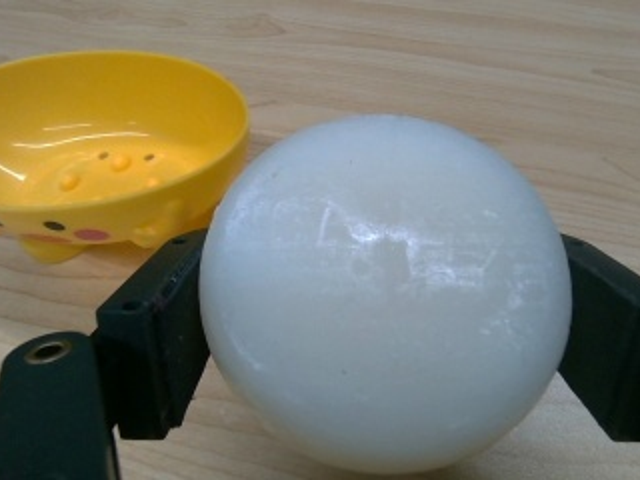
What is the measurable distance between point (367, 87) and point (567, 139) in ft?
0.330

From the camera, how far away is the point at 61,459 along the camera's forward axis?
4.7 centimetres

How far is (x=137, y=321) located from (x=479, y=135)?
0.180 meters

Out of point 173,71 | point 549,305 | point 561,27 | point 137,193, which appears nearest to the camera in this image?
point 549,305

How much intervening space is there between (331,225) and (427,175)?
1.8cm

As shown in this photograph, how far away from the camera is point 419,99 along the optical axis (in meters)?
0.219

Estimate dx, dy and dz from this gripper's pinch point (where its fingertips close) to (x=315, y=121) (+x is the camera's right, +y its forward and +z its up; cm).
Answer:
(-1.5, 10.5, 6.6)

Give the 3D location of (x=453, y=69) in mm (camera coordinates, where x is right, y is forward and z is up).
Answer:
(71, 230, 92)

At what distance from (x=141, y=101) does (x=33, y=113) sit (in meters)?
0.043

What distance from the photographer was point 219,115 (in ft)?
0.522

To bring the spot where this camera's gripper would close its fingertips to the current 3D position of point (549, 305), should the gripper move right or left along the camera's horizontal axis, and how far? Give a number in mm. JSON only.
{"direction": "right", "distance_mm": 22}

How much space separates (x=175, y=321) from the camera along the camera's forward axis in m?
0.072

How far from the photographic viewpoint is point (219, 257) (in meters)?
0.071

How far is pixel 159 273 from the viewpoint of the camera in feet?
0.249

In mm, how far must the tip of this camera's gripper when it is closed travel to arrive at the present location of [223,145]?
79

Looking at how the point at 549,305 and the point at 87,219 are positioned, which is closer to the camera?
the point at 549,305

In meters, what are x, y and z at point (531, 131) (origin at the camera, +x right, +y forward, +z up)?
(0.099, 0.200, 0.051)

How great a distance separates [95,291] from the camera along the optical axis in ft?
0.578

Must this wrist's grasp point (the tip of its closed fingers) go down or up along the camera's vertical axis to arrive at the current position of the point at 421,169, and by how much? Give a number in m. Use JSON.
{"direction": "up", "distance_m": 0.018}

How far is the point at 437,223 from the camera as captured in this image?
6.7 centimetres

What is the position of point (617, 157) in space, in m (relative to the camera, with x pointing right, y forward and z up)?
(0.131, 0.186, 0.037)

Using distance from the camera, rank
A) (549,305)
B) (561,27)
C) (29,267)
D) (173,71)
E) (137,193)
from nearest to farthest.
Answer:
1. (549,305)
2. (137,193)
3. (173,71)
4. (29,267)
5. (561,27)

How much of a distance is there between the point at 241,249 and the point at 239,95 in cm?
9.4

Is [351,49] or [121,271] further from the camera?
[351,49]

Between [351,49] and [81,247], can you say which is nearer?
[81,247]

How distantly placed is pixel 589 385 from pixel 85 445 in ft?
0.254

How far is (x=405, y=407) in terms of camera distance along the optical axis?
0.061 metres
